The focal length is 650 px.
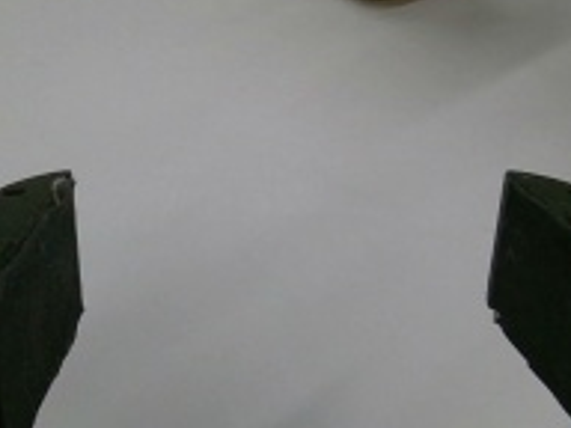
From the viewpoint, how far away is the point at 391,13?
0.28m

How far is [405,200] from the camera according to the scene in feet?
0.70

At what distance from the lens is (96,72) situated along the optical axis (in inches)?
8.79

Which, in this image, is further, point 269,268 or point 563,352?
point 269,268

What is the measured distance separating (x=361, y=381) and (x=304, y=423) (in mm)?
20

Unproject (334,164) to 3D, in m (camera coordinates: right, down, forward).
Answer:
(0.016, -0.016, 0.218)

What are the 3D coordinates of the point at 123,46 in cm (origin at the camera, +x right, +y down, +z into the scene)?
(-6.0, -6.2, 23.4)

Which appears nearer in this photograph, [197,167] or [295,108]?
[197,167]

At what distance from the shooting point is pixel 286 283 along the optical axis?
18.5 centimetres

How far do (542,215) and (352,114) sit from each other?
0.480 feet

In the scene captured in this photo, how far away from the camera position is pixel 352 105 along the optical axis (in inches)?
9.36

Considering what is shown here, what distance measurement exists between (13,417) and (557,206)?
7.8 centimetres

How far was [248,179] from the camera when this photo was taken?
0.677 ft

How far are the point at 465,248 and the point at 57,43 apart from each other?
0.16 meters

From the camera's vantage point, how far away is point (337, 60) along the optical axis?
25.2 cm

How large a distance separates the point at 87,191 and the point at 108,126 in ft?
0.09

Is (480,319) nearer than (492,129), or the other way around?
(480,319)

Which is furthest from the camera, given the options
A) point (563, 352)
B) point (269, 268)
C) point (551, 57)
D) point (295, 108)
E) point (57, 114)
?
point (551, 57)

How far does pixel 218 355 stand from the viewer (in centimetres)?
16.8

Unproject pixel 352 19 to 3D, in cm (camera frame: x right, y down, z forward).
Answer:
(2.7, -8.1, 27.1)

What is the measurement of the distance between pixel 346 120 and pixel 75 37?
0.338 ft

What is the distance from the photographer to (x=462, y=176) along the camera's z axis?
8.89 inches

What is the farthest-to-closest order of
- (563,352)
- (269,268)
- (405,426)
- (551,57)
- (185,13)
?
(551,57), (185,13), (269,268), (405,426), (563,352)
